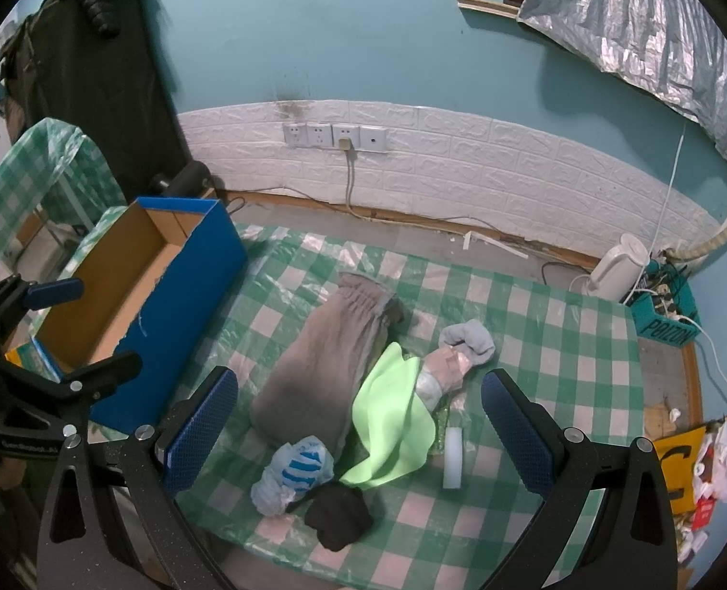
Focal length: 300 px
<question>From where this photo was taken, how far away is the point at 559,217?
(A) 1578 millimeters
(B) 760 millimeters
(C) 3279 millimeters</question>
<answer>B</answer>
<question>please estimate depth for the point at 237,179
(A) 1044 millimeters
(B) 1889 millimeters</question>
<answer>A</answer>
<question>What's the distance from my viewpoint to the point at 133,348?
(A) 327 millimeters
(B) 230 millimeters</question>
<answer>B</answer>
